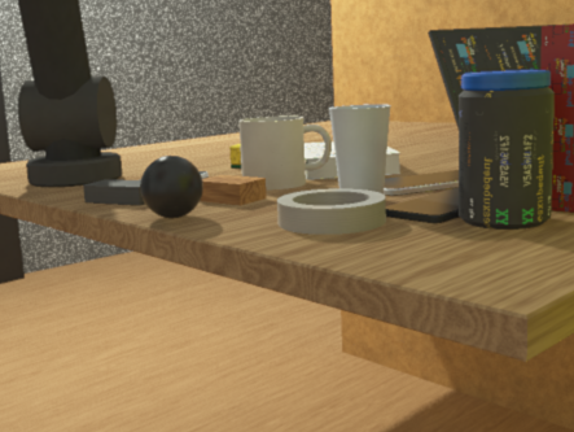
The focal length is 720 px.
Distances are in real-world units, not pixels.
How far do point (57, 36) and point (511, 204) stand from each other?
25.70 inches

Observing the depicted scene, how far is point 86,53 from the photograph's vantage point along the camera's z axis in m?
1.02

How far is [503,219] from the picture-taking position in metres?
0.65

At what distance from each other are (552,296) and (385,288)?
0.356 ft

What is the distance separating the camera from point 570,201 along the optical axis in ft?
2.33

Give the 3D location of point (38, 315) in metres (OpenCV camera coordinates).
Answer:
(-0.888, 0.356, 2.548)

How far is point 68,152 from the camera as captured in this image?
1035 millimetres

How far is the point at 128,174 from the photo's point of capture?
3.667ft

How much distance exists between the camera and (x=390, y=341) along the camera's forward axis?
6.526 feet

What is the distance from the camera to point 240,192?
32.27 inches

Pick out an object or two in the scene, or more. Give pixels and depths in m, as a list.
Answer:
- jar [505,149]: 0.634 m
- block [233,190]: 0.824 m
- cup [360,145]: 0.772 m

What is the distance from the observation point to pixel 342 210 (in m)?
0.66

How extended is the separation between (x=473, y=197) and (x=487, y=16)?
1.08 meters

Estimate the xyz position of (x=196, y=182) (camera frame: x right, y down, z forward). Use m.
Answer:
(-0.094, -0.035, 0.747)
